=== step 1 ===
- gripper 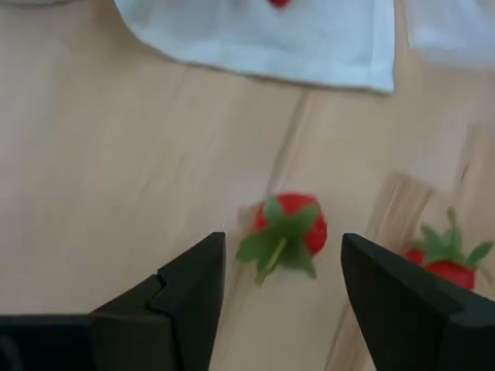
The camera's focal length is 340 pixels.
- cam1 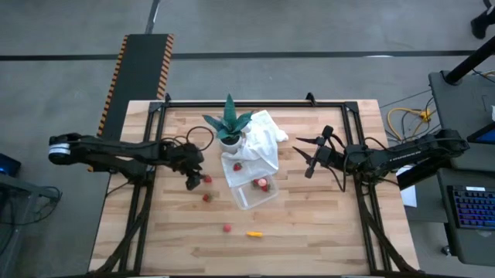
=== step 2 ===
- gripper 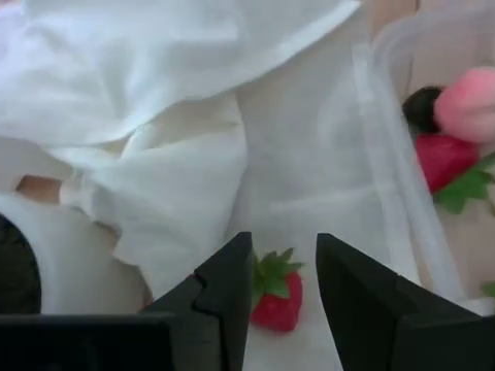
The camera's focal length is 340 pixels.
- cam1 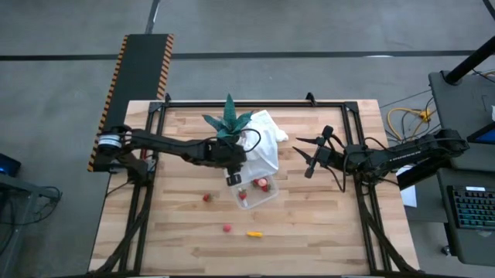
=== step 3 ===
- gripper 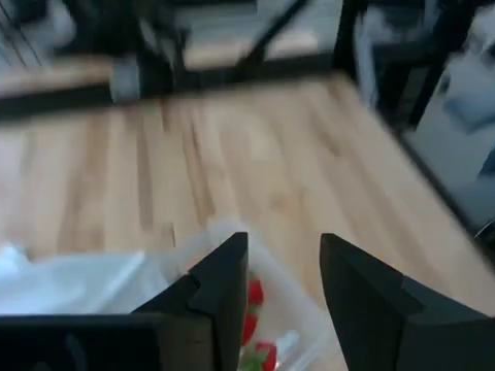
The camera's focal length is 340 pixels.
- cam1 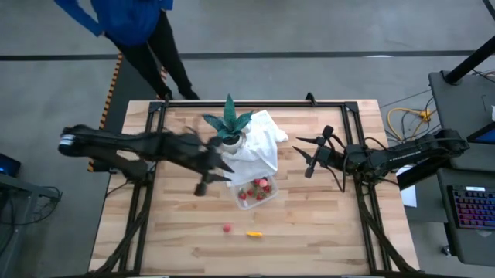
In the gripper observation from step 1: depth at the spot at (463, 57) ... 20.3cm.
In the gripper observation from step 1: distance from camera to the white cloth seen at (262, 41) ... 17.4cm.
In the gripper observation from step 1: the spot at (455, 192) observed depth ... 18.8cm.
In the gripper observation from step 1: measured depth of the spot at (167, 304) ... 6.1cm.
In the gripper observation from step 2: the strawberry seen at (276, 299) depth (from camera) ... 15.7cm.
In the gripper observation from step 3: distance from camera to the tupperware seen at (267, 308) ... 36.0cm.
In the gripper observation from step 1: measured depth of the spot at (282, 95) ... 17.7cm.
